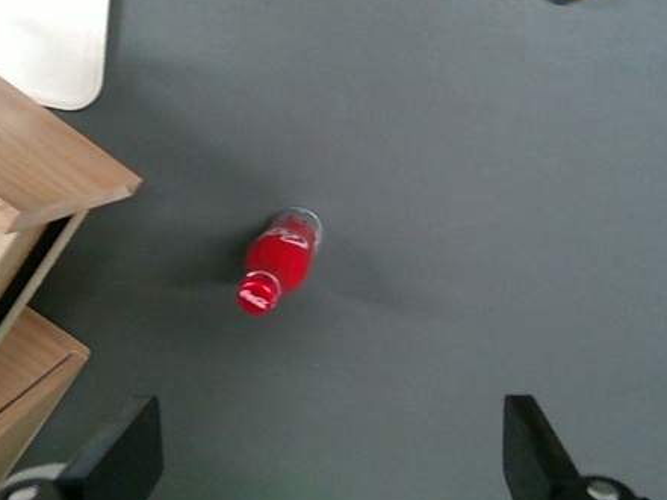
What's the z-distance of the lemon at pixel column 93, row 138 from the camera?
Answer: Can't see any lemon
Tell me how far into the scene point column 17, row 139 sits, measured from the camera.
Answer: 35.2 cm
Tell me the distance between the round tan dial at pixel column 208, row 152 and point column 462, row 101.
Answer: No round tan dial visible
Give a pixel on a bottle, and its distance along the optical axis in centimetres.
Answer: column 277, row 265, 46.3 cm
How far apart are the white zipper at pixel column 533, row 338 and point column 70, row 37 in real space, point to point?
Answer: White zipper not found
